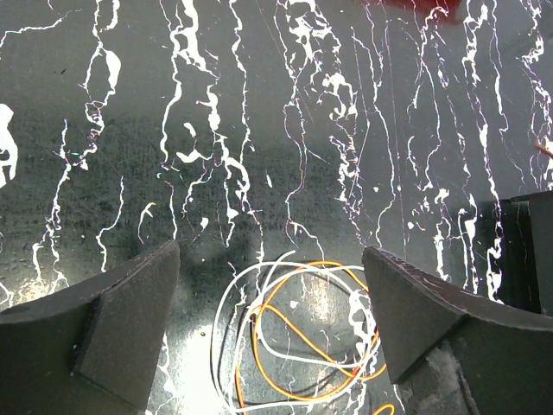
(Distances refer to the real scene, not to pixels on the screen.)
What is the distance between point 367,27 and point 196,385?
0.341 meters

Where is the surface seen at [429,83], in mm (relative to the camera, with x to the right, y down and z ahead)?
(158, -132, 348)

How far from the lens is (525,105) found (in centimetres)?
41.0

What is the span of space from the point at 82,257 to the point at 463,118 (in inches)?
14.89

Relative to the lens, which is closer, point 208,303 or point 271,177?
point 208,303

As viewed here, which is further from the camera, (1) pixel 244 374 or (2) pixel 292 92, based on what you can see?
(2) pixel 292 92

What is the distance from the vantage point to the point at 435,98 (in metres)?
0.348

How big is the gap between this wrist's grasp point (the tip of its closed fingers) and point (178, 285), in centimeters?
10.3

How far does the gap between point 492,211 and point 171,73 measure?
0.343 metres

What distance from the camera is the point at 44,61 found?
0.211 meters

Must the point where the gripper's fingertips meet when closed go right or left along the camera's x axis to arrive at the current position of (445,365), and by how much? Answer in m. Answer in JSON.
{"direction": "right", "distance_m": 0.039}

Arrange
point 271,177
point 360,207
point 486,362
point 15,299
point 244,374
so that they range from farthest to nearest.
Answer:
point 360,207
point 271,177
point 244,374
point 15,299
point 486,362

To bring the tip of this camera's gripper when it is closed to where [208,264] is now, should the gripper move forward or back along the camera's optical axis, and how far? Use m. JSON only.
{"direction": "forward", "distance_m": 0.084}

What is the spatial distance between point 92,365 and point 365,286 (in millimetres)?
99

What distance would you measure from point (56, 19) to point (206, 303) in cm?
21.1

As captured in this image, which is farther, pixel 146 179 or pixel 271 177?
pixel 271 177

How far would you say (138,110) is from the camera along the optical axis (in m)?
0.229

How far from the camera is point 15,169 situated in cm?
19.7

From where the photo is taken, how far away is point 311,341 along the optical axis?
25.5 cm

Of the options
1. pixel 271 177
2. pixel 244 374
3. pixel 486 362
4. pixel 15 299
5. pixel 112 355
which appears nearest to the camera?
pixel 486 362

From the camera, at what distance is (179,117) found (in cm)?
24.0

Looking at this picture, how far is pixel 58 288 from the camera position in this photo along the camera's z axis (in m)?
0.197

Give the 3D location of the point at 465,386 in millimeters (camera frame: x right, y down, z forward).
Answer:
(38, 36, 67)

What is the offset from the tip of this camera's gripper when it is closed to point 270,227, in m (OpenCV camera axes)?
(-0.004, -0.006, 0.106)

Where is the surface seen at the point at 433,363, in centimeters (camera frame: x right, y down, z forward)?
(3.7, 3.6, 8.0)

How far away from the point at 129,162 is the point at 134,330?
0.493 ft

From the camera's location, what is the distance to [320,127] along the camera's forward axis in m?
0.286
